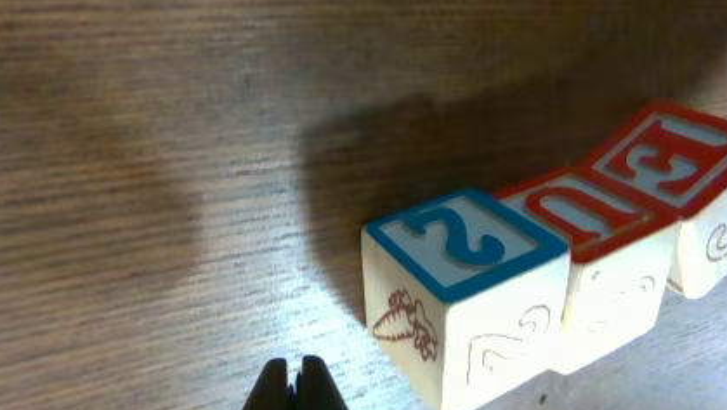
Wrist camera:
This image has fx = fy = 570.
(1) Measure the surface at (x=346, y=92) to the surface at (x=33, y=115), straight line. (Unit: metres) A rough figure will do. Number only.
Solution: 0.05
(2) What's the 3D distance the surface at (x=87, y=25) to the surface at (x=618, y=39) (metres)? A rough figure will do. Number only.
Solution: 0.12
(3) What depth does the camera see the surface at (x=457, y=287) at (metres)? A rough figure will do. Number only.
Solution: 0.10
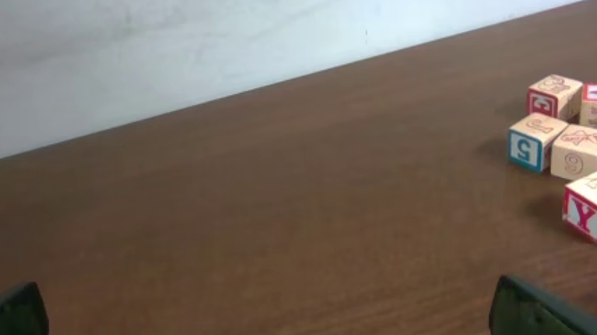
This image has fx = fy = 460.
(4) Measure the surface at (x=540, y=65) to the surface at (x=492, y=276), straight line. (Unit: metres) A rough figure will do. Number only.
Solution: 0.30
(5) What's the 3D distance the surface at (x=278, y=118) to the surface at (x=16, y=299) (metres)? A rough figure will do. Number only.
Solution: 0.47
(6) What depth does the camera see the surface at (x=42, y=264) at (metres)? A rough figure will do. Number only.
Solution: 0.41
